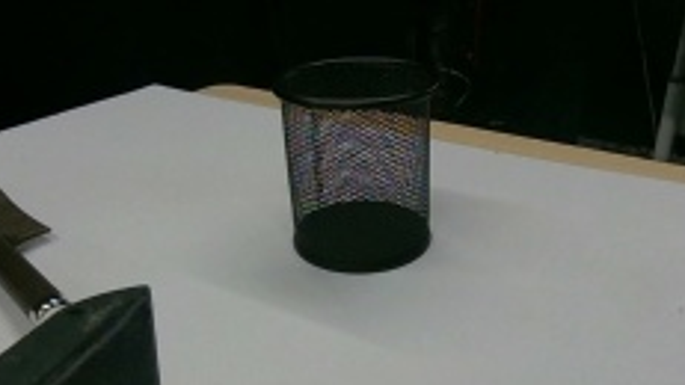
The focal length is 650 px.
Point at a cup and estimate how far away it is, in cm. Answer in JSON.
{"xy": [354, 99], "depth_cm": 30.8}
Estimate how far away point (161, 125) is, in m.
0.575
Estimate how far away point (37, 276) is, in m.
0.333
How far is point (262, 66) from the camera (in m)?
1.635
